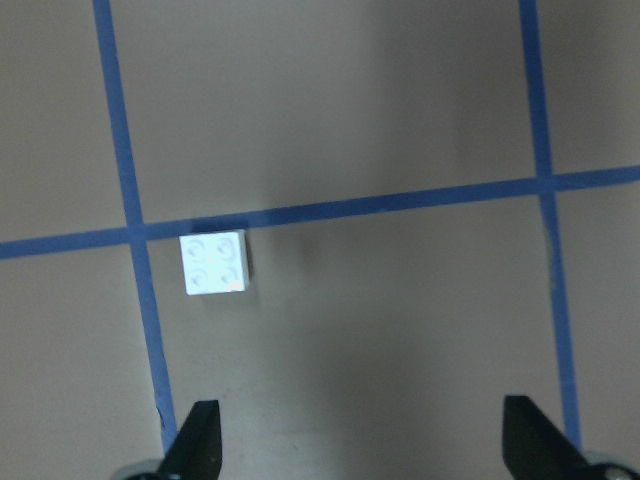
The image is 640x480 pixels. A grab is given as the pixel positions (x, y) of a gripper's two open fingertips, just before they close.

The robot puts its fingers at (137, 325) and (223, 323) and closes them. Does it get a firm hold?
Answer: No

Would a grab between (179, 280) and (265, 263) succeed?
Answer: Yes

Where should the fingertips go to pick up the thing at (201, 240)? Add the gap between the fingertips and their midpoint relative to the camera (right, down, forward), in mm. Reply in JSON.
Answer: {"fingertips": [[173, 265], [266, 254]], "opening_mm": 54, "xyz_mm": [-59, 10, 268]}

